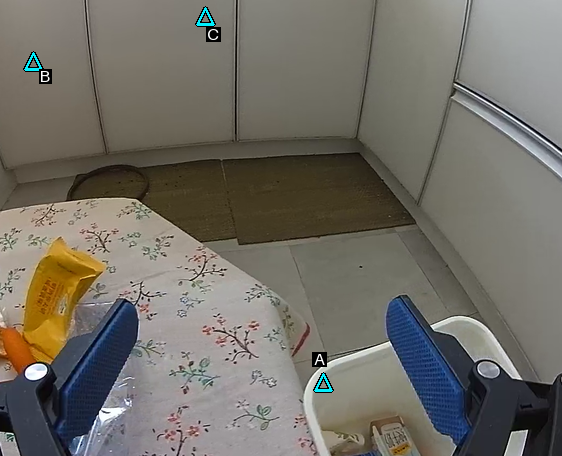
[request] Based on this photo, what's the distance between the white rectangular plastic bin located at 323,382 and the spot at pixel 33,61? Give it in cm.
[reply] 100.4 centimeters.
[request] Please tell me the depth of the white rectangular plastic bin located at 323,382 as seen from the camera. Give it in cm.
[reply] 27.3 centimeters.
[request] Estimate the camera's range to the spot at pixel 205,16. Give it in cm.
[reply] 71.7 centimeters.
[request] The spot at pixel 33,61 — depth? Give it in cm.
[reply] 63.8 centimeters.
